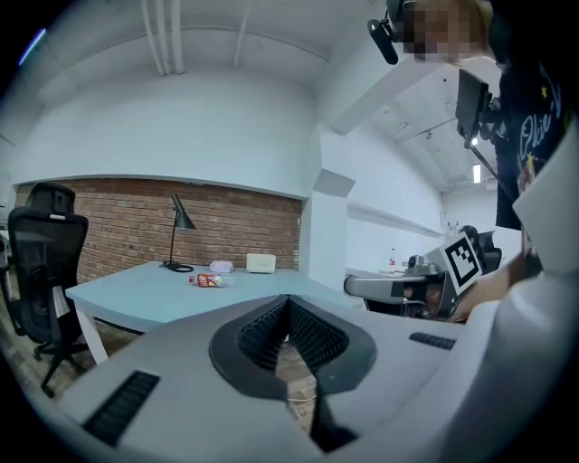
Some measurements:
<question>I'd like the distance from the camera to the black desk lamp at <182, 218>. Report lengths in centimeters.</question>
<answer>around 75.5 cm</answer>
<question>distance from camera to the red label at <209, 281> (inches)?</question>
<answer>around 21.9 in</answer>
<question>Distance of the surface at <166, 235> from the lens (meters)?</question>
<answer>around 0.874 m</answer>
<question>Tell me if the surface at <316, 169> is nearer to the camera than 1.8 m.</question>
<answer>yes</answer>
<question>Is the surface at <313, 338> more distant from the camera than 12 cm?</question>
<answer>no</answer>
